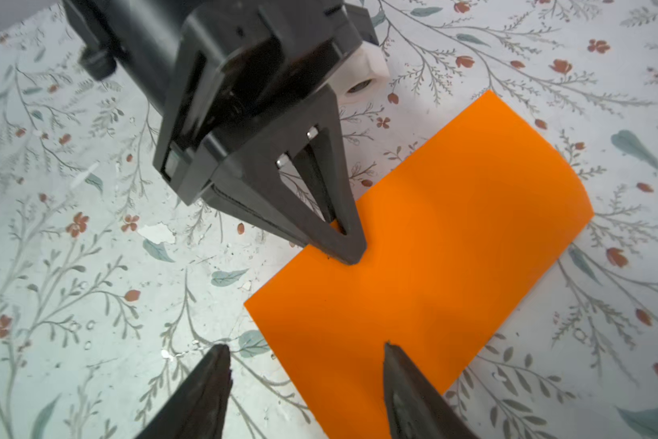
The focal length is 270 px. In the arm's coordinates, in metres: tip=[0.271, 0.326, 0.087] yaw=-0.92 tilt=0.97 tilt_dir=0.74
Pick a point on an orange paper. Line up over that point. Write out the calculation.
Orange paper: pixel (473, 217)
Spot straight below the gripper: (315, 361)
Error right in the image ≈ 0.090 m
Error up in the image ≈ 0.066 m
Image right, in the arm's axes = (cos(yaw), sin(yaw)) = (cos(-0.92), sin(-0.92)) = (0.606, -0.796)
Image up, in the arm's axes = (-sin(yaw), cos(yaw)) = (0.796, 0.606)
Move = error right * image right + error up * image up = 0.090 * (0.606, -0.796) + 0.066 * (0.796, 0.606) = (0.107, -0.032) m
Target = tip + move = (0.271, 0.326) + (0.107, -0.032) = (0.378, 0.294) m
Length of the move = sqrt(0.107^2 + (-0.032)^2) = 0.112 m
Lined up already (within 0.02 m)? 0.112 >= 0.02, so no
